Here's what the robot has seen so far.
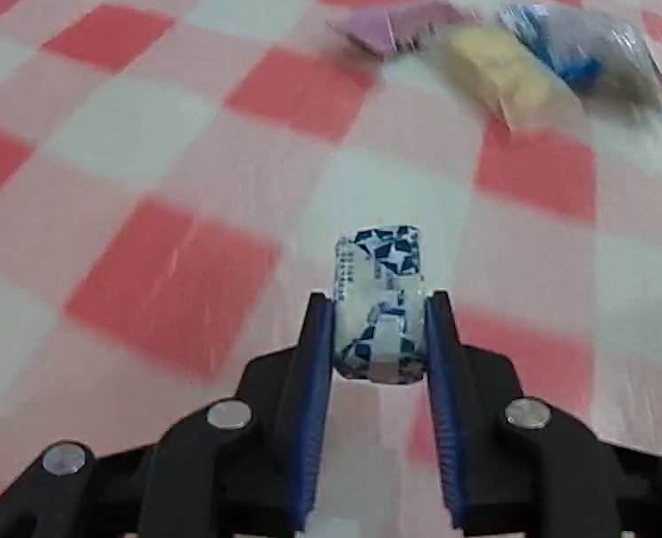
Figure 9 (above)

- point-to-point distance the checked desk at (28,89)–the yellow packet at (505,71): 23 cm.
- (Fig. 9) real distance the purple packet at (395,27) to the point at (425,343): 19 cm.
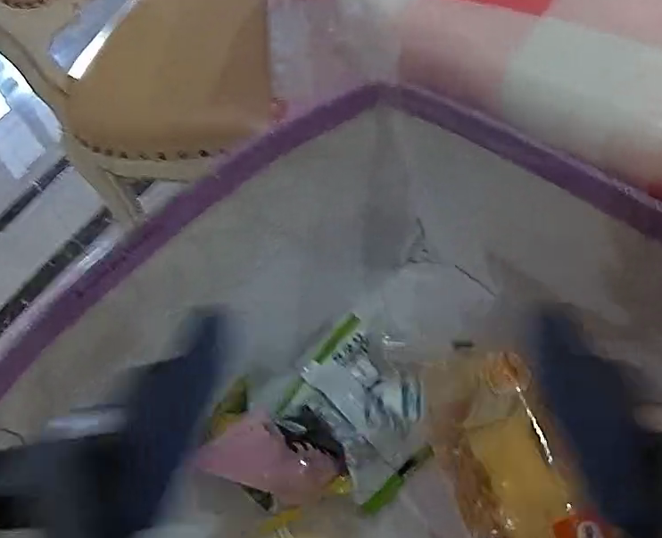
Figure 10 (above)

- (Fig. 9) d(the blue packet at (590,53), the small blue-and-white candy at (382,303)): 20 cm.
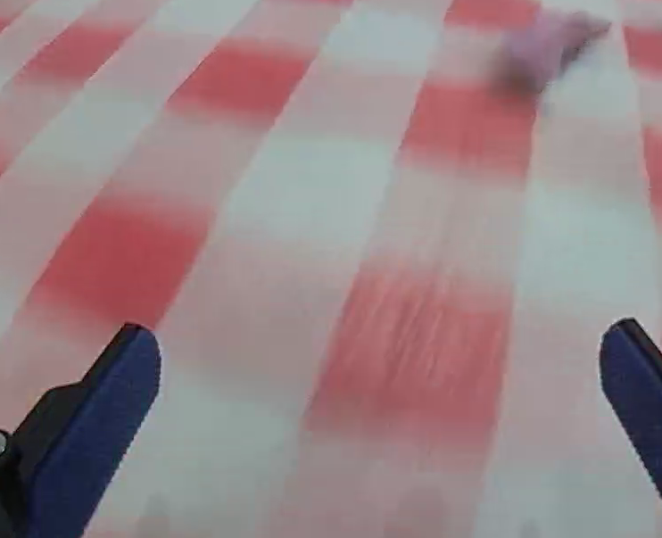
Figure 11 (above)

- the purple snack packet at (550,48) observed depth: 24 cm.
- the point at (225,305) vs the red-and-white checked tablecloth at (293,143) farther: The red-and-white checked tablecloth at (293,143).
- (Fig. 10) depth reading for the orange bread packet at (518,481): 17 cm.
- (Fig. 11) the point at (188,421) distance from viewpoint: 16 cm.
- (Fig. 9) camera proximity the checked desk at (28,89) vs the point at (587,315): The point at (587,315).
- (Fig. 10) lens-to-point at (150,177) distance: 79 cm.
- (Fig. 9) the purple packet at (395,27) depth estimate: 25 cm.
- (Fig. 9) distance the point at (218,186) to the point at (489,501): 16 cm.
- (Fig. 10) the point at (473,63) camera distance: 18 cm.
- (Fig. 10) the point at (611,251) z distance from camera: 17 cm.
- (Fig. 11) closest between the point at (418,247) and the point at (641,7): The point at (418,247).
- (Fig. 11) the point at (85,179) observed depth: 22 cm.
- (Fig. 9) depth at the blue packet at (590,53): 24 cm.
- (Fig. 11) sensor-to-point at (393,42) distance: 27 cm.
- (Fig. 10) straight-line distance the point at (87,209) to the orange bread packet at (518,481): 144 cm.
